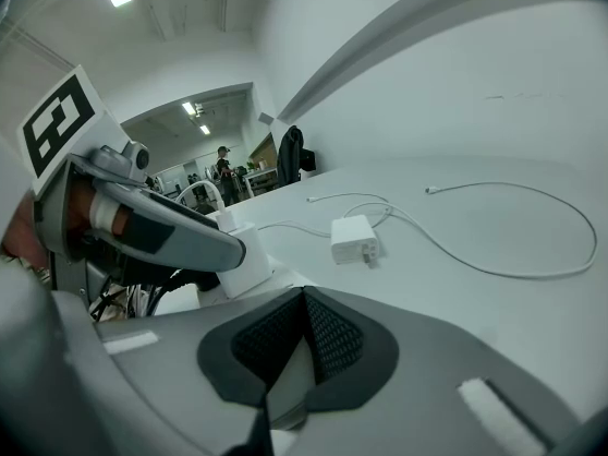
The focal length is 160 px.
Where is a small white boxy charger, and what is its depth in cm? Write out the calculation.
Position in the image: (354, 240)
Endpoints: (331, 239), (377, 239)
Span in pixels = 377 - 331 = 46 px
True span ≈ 5.0 cm
Depth = focal length * true span / span in pixels = 160 * 5.0 / 46 = 17.4 cm
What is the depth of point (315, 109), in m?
1.609
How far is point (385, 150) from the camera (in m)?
1.010
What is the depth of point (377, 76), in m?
0.830
